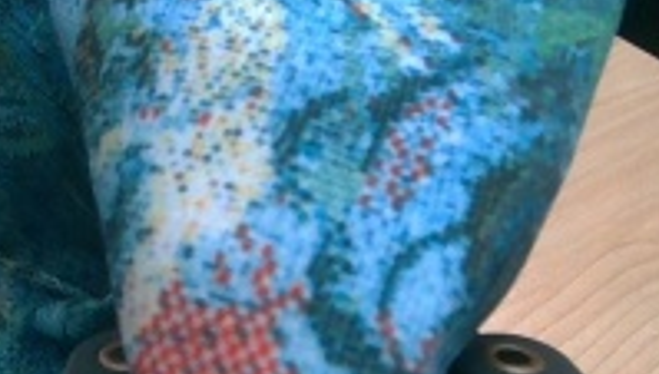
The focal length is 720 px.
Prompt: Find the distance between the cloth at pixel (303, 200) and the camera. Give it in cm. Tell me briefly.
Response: Around 6.4 centimeters.

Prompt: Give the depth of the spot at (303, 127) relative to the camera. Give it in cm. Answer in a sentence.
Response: The depth is 6.7 centimeters.

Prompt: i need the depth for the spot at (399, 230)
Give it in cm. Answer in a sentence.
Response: The depth is 6.6 centimeters.

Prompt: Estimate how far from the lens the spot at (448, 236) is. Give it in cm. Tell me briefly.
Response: 6.9 centimeters from the camera.

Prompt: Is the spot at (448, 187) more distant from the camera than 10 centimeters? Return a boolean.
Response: False

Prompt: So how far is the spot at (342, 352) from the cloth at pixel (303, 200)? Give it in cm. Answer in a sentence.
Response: It comes to 1.4 centimeters.

